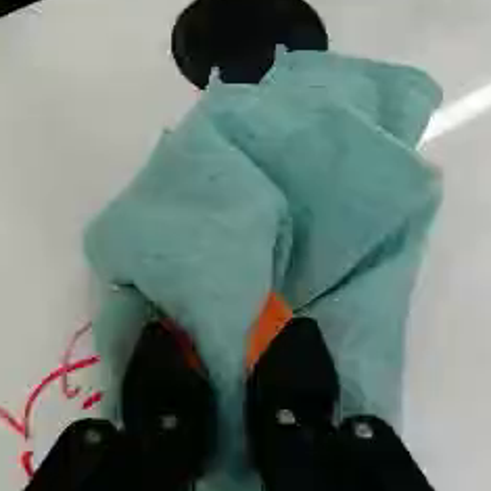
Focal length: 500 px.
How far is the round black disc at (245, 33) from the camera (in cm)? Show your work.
Actual span ≈ 8.8 cm
Edges: (172, 42), (322, 24)
Apparent span = √((322 − 172)² + (42 − 24)²) = 151 px
Distance = focal length × actual span ÷ apparent span = 500 × 8.8 ÷ 151 = 29.1 cm
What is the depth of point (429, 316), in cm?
22.3
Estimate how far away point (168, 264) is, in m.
0.15
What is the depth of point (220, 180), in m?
0.16
